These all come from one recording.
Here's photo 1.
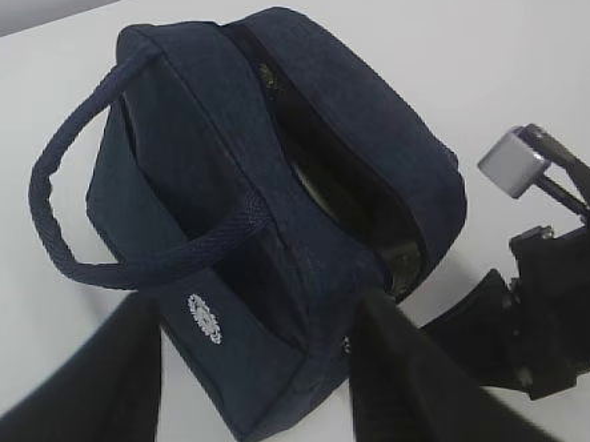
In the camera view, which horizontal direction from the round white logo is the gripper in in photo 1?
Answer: right
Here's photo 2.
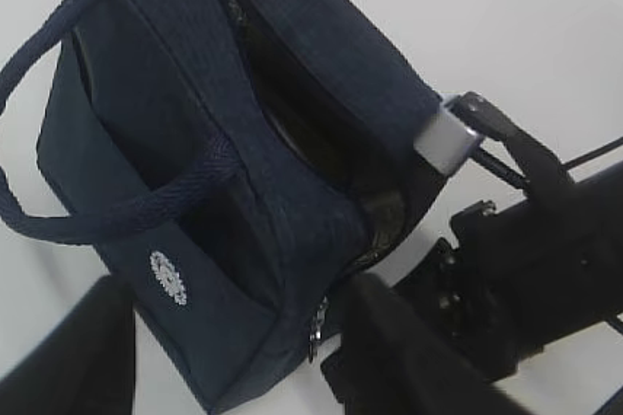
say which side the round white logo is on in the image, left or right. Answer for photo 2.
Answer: left
